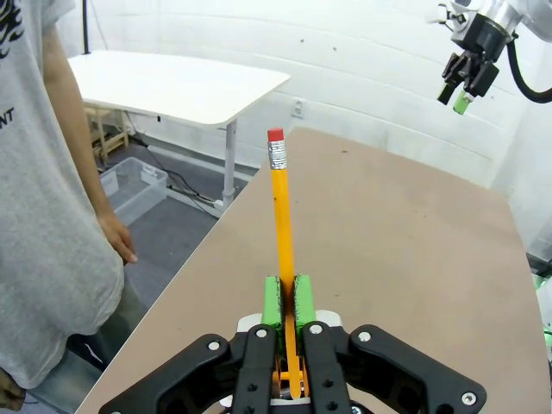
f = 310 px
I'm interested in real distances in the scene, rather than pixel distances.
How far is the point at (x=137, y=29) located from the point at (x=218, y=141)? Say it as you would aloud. One hundred one centimetres
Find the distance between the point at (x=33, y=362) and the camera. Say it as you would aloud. Thirty-two centimetres
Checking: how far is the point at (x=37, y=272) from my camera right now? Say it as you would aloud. Thirty-one centimetres
